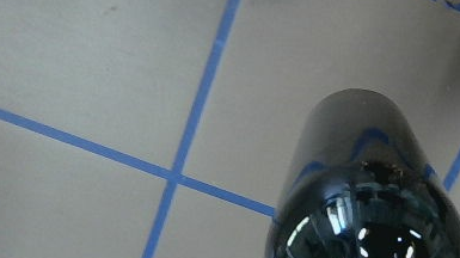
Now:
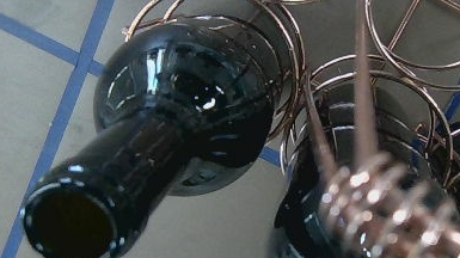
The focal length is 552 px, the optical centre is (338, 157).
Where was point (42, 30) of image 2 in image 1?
out of view
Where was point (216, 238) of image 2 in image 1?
[376, 75]
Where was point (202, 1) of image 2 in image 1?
out of view
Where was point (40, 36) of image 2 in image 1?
out of view
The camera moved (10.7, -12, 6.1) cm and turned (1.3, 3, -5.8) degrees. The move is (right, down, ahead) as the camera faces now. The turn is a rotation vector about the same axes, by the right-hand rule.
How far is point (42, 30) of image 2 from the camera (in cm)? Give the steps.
Same point in image 1: out of view, so can't triangulate
Depth ≈ 37.1 cm
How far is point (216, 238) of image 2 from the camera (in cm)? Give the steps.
Same point in image 1: (376, 75)
Lens distortion: small
Without the rotation = (376, 75) rotated by (-1.3, -3, 5.8) degrees = (354, 91)
Parallax in y = 91 − 238 = -147 px
Pixels from centre = 91 − 157 = -66 px
Depth = (focal length × move down − pixels from centre × move ahead) / parallax = (552 × (-12) − (-66) × 6.1) / (-147) = (-6624 − (-402.6)) / (-147) = -6221.4 / (-147) = 42.3 cm
